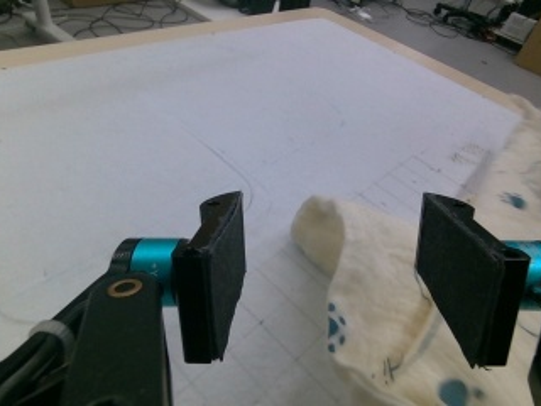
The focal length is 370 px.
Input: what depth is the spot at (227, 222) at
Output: The camera is 8.8 cm from the spot at (227, 222).
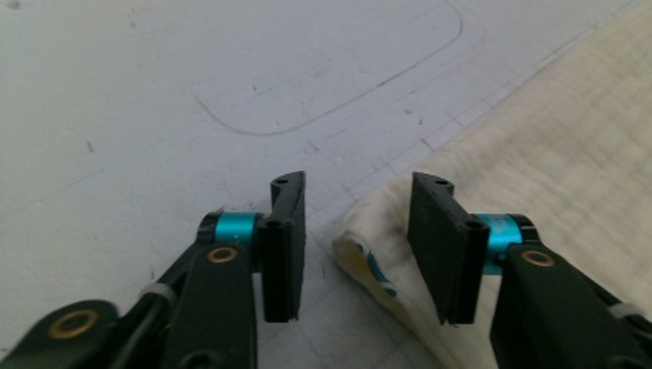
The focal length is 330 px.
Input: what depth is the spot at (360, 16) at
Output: The camera is 17.3 cm from the spot at (360, 16).
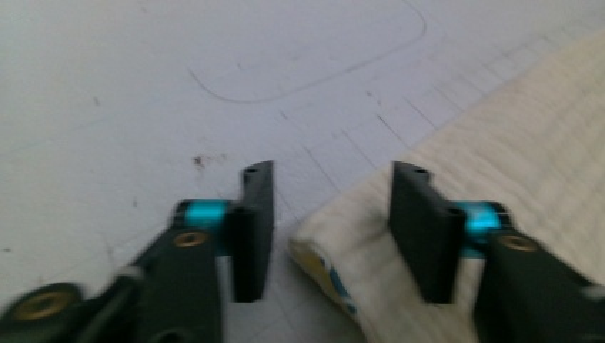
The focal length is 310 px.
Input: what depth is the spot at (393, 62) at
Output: The camera is 16.7 cm from the spot at (393, 62).
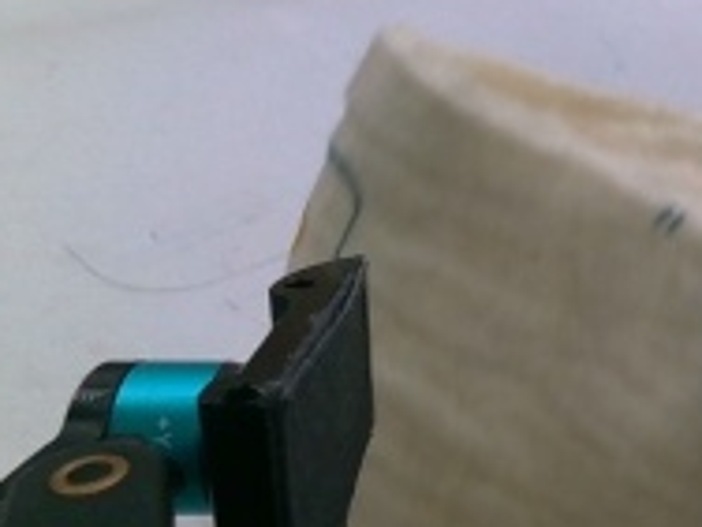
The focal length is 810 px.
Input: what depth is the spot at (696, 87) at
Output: The camera is 37.3 cm from the spot at (696, 87).
